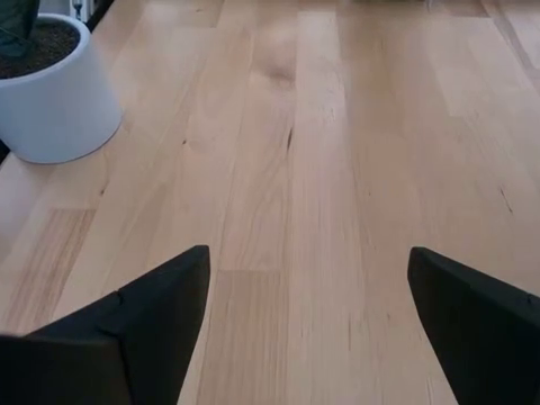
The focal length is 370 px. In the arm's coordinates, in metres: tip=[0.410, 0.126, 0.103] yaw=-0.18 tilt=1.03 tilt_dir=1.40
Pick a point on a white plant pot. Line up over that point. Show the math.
White plant pot: at (35, 91)
Going straight down, the gripper lands at: (301, 367)
Offset right in the picture ≈ -0.174 m
Offset up in the picture ≈ 0.154 m
Picture right, in the arm's axes = (cos(yaw), sin(yaw)) = (cos(-0.18), sin(-0.18)) = (0.984, -0.179)
Picture up, in the arm's axes = (-sin(yaw), cos(yaw)) = (0.179, 0.984)
Move = offset right × picture right + offset up × picture up = -0.174 × (0.984, -0.179) + 0.154 × (0.179, 0.984) = (-0.144, 0.183) m
Target = tip + move = (0.410, 0.126) + (-0.144, 0.183) = (0.266, 0.309) m
Length of the move = √((-0.144)² + 0.183²) = 0.233 m
Lined up to begin with (within 0.02 m)? 0.233 ≥ 0.02, so no
